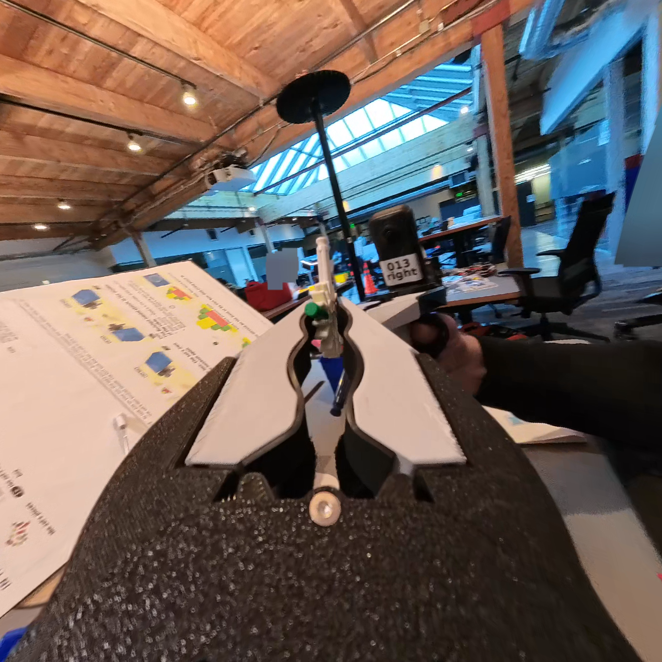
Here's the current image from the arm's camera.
Operator: Going by depth from the camera, is the surface at column 651, row 627 the nearer one relative to the small white rod-and-connector toy assembly at column 324, row 286?
[1] Yes
[2] No
Robot: 2
Operator: Of the surface at column 631, row 490 and the surface at column 569, row 28, which sits deeper in the scene?
[1] the surface at column 631, row 490
[2] the surface at column 569, row 28
Robot: 2
Operator: Check if the surface at column 221, row 108 is closer to camera than the surface at column 314, row 24.
[1] No
[2] Yes
Robot: 1
Operator: How far are the small white rod-and-connector toy assembly at column 324, row 286 and the surface at column 270, row 5 from each other?
[1] 2.03 metres
[2] 7.78 metres
[3] 3.98 metres
[4] 1.04 metres
Robot: 3
Operator: What margin of depth does the surface at column 270, row 5 have over the surface at column 262, row 401?
[1] 2.54 metres
[2] 4.32 metres
[3] 12.52 metres
[4] 7.36 metres
Robot: 1
Operator: Distance, the surface at column 262, row 401 to the surface at column 651, row 627?
[1] 0.21 metres
[2] 0.34 metres
Robot: 2
